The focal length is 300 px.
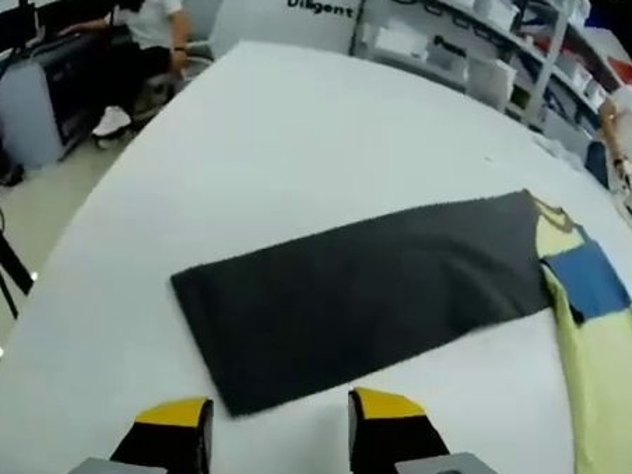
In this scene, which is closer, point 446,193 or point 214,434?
point 214,434

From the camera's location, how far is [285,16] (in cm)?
190.4

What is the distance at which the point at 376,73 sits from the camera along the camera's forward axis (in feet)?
2.294

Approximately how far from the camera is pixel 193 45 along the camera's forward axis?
132.9 cm

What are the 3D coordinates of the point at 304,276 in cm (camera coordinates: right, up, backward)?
(-0.7, -2.3, -17.5)

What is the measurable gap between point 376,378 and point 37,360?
0.188 m

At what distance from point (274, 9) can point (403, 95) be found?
6.710ft

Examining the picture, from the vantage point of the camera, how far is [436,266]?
0.205 meters

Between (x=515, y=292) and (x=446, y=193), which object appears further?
(x=446, y=193)

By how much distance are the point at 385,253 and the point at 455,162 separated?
0.247 meters

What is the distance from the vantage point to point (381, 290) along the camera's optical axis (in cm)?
18.0

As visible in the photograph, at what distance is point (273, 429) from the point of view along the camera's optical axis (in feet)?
0.371

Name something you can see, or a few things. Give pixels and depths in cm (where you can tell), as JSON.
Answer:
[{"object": "gray sleeve", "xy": [368, 295], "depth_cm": 17.5}, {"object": "seated person", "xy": [147, 11]}, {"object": "broad white worktop", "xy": [284, 136], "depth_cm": 30.5}]

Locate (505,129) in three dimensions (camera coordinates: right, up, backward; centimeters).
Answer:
(57.4, 32.6, -71.4)

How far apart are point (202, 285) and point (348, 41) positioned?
258.8 cm

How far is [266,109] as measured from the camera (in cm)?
35.1

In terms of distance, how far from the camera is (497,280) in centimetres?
21.3

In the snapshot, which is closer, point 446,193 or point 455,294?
point 455,294
